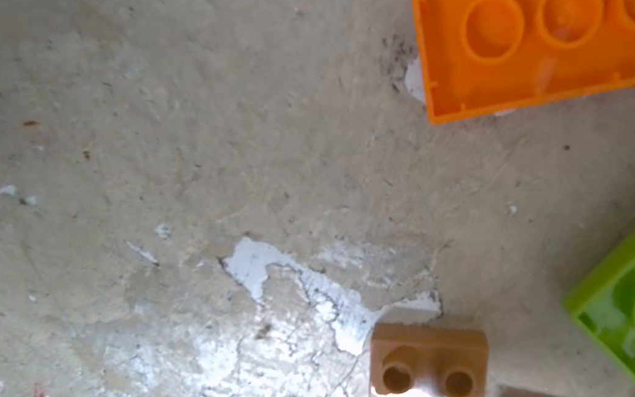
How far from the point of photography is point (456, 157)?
10.3 cm

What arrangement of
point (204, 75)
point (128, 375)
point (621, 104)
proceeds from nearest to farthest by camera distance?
1. point (621, 104)
2. point (204, 75)
3. point (128, 375)

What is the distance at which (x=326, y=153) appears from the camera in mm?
112

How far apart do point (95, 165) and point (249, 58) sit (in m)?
0.053

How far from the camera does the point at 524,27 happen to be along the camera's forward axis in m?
0.084

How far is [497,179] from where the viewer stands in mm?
101

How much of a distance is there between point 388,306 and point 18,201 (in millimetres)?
110

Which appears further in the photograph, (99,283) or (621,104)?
(99,283)

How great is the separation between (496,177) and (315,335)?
0.066 meters

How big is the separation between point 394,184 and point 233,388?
3.07 inches

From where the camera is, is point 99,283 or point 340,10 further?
point 99,283

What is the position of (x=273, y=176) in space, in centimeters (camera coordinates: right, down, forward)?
(-1.1, -0.5, 11.7)

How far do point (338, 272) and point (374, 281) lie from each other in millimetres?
10

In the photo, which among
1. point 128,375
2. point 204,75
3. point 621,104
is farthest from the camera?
point 128,375

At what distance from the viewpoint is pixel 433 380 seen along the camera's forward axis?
0.101m

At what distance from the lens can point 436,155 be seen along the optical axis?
0.105 metres

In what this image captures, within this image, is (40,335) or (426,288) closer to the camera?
(426,288)

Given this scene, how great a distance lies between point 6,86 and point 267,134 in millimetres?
72

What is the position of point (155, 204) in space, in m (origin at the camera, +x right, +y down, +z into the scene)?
(-0.043, 0.002, 0.128)

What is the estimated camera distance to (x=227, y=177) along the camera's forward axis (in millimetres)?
121

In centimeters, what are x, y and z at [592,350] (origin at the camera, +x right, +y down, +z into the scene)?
(7.7, 3.9, 10.1)

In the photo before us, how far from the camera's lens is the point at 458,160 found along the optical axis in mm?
103

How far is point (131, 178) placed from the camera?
12.8 cm
